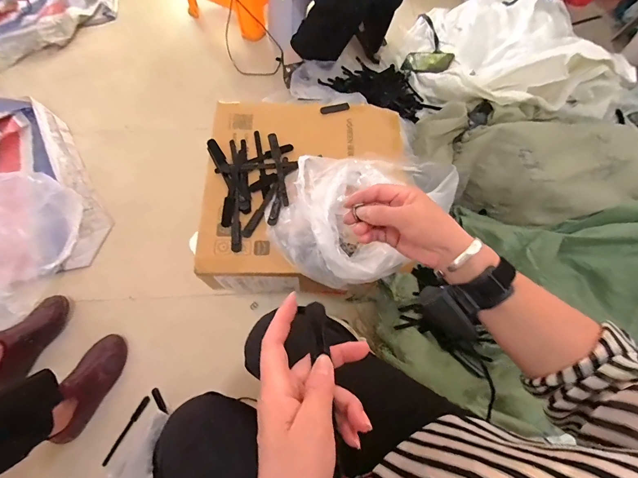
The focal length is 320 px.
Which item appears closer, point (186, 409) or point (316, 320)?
point (186, 409)

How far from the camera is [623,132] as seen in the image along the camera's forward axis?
0.796m

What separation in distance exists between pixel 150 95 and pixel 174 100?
0.305 feet

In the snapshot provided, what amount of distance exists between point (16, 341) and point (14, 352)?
0.078 feet

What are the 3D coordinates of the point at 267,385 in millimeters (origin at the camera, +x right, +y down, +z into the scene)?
(-38, 108, 235)

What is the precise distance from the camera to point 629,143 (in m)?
0.782

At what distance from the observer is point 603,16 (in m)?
1.266

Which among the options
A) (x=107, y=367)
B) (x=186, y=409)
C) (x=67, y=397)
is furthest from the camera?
(x=107, y=367)

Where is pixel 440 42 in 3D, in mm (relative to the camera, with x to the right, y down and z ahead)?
(400, -647, 1053)

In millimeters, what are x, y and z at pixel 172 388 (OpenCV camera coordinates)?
(-346, 354, 757)

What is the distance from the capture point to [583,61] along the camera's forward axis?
0.784 metres

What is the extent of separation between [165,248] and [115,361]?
362 millimetres

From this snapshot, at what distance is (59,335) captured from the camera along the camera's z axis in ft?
2.599

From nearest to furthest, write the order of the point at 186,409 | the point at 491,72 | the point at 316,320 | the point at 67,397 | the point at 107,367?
the point at 186,409, the point at 316,320, the point at 67,397, the point at 107,367, the point at 491,72

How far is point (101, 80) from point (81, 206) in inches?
20.85

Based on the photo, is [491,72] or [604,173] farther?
[491,72]

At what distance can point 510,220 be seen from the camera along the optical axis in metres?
0.800

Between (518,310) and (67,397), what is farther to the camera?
(67,397)

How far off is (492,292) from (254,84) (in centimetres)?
109.6

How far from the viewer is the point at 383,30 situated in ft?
3.559

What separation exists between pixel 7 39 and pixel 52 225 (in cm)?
83.7

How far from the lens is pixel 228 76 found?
1143 millimetres

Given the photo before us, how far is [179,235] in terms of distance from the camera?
103.8 centimetres
